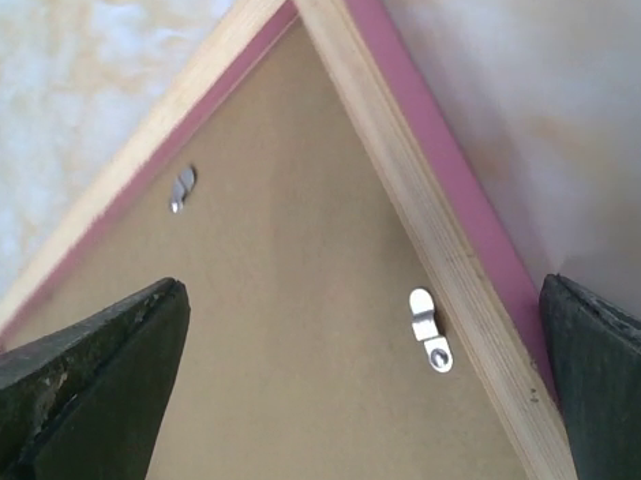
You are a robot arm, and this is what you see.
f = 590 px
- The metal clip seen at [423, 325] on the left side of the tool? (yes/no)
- no
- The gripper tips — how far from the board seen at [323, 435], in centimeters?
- Something like 7.9cm.
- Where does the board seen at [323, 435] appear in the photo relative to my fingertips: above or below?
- In the photo, the board seen at [323, 435] is below the fingertips.
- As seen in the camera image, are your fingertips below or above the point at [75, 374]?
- The fingertips appear above the point at [75, 374] in the camera image.
